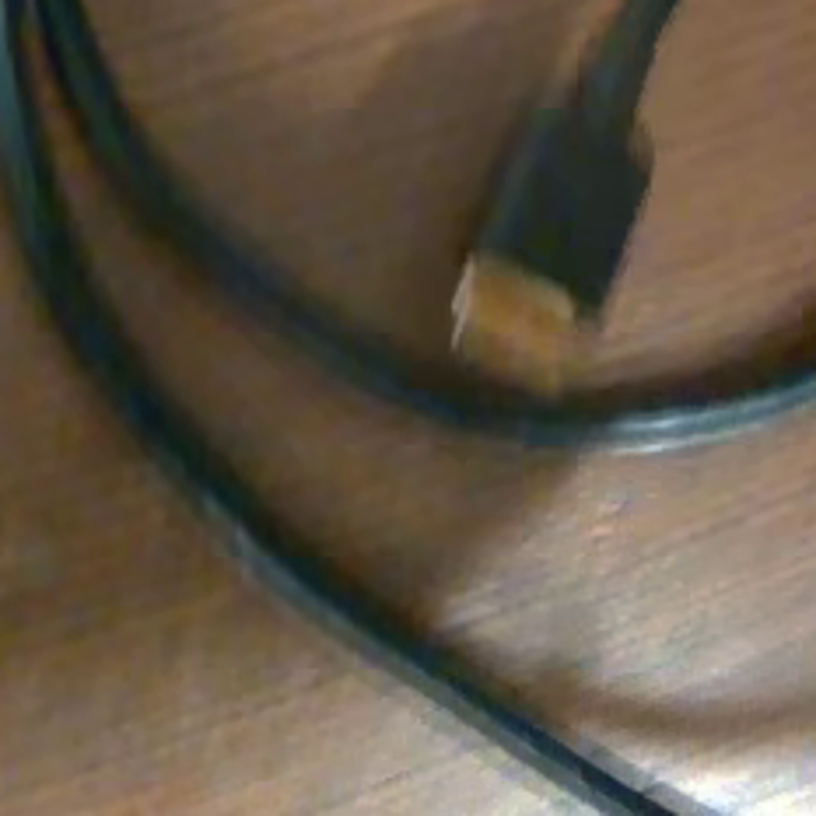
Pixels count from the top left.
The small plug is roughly 1.6 cm across.
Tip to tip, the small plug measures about 3.1 cm.
